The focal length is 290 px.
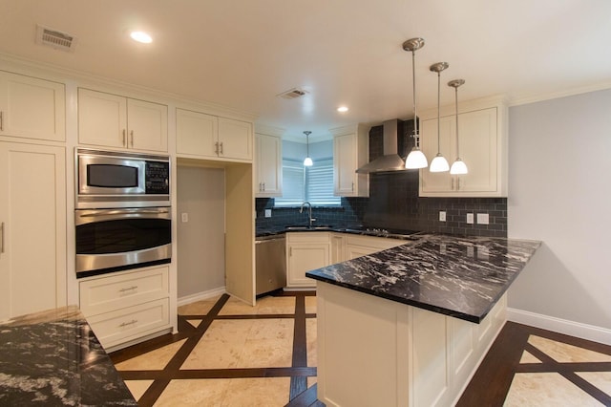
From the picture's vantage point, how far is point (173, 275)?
2949 millimetres

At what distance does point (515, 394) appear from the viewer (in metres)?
2.04

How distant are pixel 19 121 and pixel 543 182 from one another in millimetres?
4626

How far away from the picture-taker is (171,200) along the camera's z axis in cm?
289

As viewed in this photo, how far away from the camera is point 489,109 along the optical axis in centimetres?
300

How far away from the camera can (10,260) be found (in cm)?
213

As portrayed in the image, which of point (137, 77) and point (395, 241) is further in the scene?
point (395, 241)

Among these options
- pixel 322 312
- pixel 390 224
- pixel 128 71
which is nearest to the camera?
pixel 322 312

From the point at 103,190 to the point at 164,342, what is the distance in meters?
1.53

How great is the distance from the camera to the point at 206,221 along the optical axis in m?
4.00

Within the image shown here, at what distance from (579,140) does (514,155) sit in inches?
20.2

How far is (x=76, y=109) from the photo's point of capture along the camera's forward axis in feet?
7.79

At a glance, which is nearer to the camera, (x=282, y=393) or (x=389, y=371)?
(x=389, y=371)

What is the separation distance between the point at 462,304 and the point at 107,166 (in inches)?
111

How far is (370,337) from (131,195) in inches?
92.1

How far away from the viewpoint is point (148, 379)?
223cm

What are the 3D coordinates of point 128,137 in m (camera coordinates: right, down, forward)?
(-1.60, -0.60, 2.63)

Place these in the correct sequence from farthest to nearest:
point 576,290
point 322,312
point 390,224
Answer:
point 390,224
point 576,290
point 322,312

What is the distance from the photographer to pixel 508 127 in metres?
3.11

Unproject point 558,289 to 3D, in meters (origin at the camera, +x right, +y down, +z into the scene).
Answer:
(2.53, 0.87, 2.91)

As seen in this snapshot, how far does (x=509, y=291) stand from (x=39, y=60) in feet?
15.6

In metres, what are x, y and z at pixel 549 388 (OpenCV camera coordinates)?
(1.76, 1.33, 2.09)

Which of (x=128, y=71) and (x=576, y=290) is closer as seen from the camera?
(x=128, y=71)
